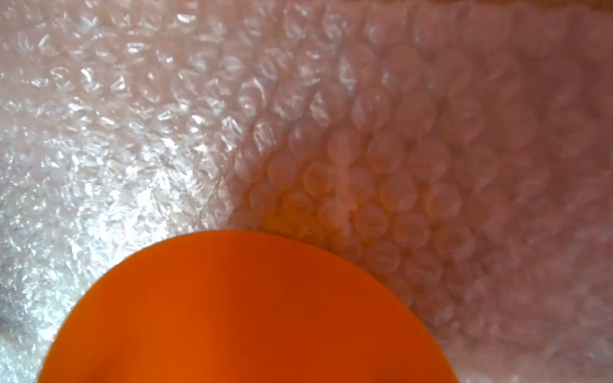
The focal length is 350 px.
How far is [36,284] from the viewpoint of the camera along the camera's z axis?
0.137 metres

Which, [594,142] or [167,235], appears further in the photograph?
[167,235]

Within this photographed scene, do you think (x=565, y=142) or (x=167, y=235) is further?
(x=167, y=235)

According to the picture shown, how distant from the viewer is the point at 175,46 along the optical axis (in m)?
0.099

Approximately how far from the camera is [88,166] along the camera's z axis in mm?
115

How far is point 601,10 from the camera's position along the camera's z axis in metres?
0.085

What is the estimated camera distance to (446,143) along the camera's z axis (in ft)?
0.316

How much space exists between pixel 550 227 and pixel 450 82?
4.2 centimetres

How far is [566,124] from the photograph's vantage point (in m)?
0.092

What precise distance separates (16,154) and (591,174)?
0.181m

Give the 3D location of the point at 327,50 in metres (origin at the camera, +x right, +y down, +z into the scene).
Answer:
(0.004, -0.034, 0.094)

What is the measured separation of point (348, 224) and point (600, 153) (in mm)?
58

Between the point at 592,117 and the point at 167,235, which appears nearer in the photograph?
the point at 592,117

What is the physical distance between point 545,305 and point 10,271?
20.2cm

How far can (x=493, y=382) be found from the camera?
11.4cm

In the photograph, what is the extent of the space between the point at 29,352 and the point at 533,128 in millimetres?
221

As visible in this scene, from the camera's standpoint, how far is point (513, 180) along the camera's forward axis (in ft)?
0.317

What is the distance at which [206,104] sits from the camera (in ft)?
0.335

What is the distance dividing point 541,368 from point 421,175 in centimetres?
6.2

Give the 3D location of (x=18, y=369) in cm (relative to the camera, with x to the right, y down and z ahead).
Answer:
(-15.3, 8.9, 15.8)

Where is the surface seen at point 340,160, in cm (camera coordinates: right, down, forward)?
(0.8, -0.8, 10.1)
